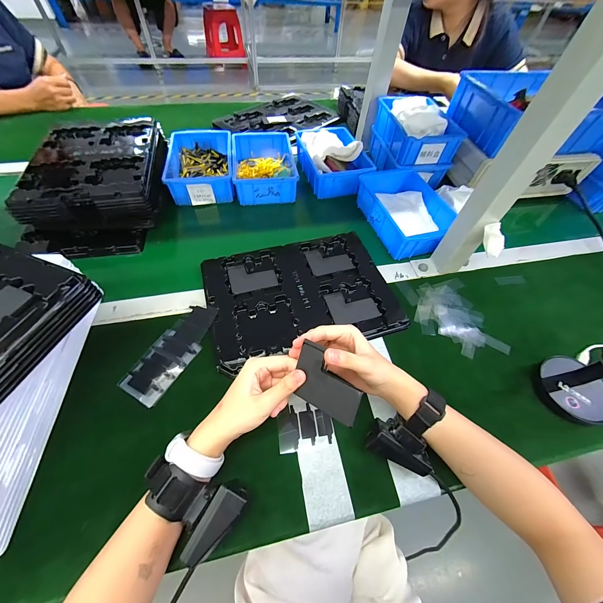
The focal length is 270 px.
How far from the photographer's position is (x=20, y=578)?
26.2cm

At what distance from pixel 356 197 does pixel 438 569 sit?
1.25 metres

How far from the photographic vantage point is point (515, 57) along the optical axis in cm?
93.8

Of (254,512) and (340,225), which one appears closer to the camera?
(254,512)

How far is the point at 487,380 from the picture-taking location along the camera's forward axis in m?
0.39

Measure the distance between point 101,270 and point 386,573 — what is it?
29.12 inches

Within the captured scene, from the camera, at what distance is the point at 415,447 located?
0.30m

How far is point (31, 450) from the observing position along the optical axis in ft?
1.01

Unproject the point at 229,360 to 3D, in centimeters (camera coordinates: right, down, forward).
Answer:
(-9.9, 8.1, 37.0)

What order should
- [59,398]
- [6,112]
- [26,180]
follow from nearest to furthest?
[59,398]
[26,180]
[6,112]

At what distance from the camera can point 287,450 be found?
12.99 inches

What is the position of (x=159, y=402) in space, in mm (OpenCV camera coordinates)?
(-189, 135, 358)

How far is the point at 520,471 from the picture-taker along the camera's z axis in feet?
0.94

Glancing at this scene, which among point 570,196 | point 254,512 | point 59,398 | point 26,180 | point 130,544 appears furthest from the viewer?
point 570,196

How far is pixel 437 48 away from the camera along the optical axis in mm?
957

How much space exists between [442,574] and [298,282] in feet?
3.86

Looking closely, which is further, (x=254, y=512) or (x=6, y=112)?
(x=6, y=112)

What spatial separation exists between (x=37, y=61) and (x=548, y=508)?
179.7 centimetres

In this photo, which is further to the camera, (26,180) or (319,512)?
(26,180)

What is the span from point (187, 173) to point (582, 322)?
87.3cm

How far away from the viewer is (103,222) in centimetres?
51.5

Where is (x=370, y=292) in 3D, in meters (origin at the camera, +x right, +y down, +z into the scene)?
(0.117, -0.016, 0.456)

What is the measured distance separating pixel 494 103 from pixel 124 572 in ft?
2.85
